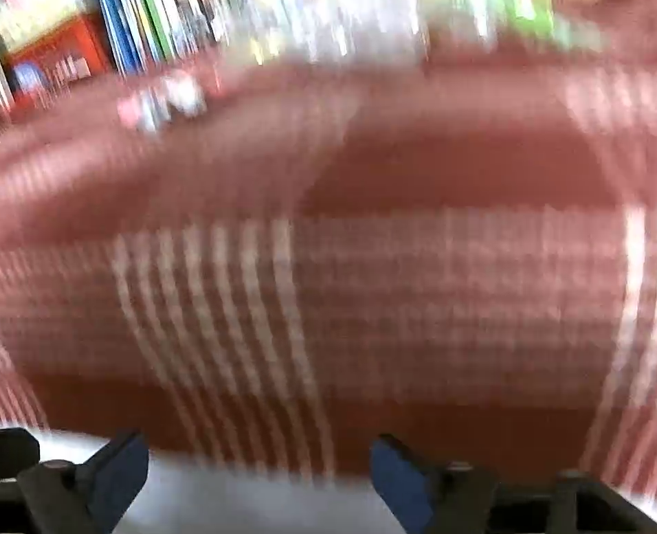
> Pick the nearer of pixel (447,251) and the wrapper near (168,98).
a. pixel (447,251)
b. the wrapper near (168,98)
a. pixel (447,251)
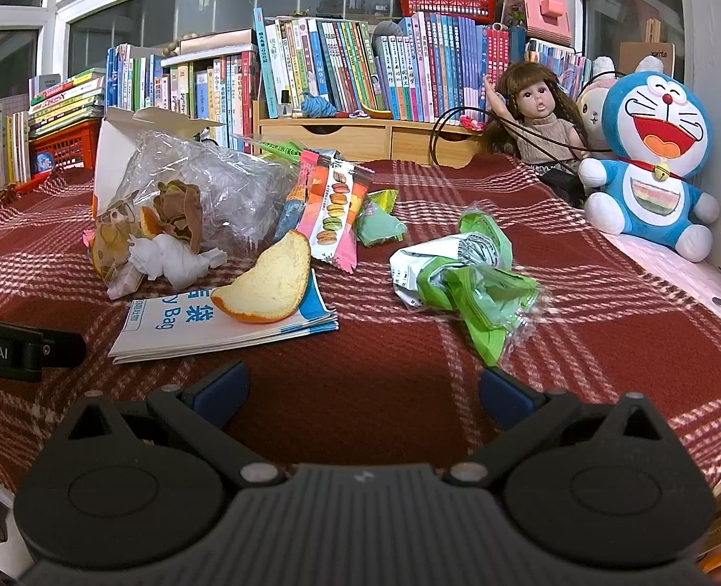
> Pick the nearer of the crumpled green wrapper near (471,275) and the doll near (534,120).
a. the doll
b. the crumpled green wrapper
b. the crumpled green wrapper
